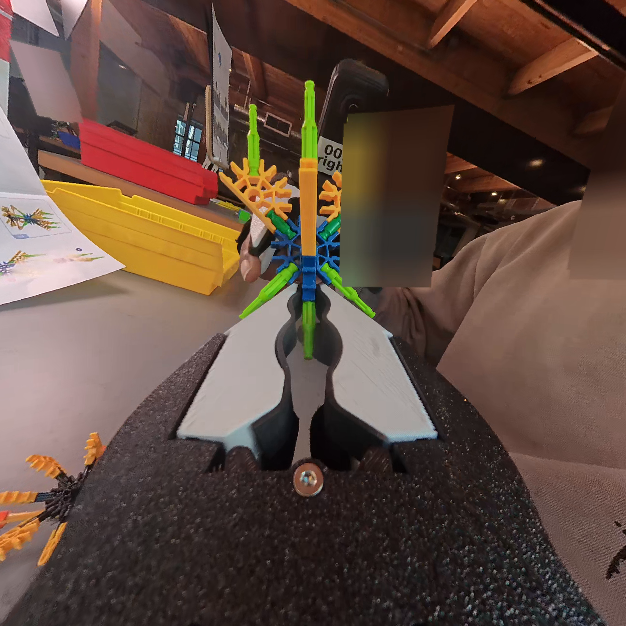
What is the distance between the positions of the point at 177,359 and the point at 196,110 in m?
6.37

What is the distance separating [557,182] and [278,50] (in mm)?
4380

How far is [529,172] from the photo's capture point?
3.90 metres

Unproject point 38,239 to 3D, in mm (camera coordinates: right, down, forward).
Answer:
(-355, -95, 341)

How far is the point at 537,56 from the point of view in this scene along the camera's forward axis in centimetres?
303.2

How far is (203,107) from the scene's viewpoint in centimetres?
493.6

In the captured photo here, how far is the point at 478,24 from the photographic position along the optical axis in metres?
2.92

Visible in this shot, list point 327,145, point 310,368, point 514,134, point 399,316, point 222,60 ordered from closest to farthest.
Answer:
1. point 327,145
2. point 310,368
3. point 399,316
4. point 222,60
5. point 514,134

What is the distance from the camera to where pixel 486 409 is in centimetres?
24.2

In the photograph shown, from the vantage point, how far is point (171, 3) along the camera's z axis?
298.0 cm

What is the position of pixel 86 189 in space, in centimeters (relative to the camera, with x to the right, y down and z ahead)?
(-42.1, -23.0, 48.8)

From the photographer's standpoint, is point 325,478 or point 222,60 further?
point 222,60

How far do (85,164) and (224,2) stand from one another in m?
4.20

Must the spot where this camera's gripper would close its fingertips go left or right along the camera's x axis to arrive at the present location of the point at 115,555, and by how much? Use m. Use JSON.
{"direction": "left", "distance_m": 0.032}

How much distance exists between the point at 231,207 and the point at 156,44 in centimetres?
528.0

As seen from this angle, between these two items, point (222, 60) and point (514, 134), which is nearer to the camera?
point (222, 60)

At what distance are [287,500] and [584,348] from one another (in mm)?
258

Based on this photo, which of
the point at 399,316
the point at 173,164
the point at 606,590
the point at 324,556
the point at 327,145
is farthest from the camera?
the point at 173,164

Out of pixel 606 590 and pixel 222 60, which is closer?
pixel 606 590

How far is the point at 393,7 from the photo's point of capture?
3.01 meters

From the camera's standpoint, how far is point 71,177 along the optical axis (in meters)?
0.67

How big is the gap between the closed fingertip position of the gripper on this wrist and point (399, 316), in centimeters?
30.0

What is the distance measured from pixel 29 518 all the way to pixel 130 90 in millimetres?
6030

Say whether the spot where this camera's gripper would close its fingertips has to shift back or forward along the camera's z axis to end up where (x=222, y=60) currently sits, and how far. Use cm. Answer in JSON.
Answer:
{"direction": "forward", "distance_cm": 89.5}

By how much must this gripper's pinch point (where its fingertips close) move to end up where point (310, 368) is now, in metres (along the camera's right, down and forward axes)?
(-0.004, 0.095, 0.228)

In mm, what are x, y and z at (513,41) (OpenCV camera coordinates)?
(2258, -3068, 2965)

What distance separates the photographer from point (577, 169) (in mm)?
3842
